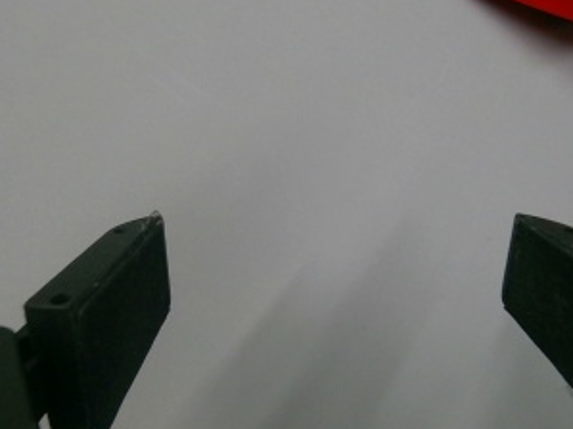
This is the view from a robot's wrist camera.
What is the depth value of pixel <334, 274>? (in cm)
Roughly 14.6 cm.
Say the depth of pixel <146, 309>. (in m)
Its depth is about 0.087 m.
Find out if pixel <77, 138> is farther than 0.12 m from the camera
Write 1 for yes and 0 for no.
1
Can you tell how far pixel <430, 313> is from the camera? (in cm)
Looks like 13.5 cm.
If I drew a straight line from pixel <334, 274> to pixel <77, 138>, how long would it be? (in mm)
About 141 mm apart.
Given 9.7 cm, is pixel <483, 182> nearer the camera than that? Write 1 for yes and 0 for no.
0
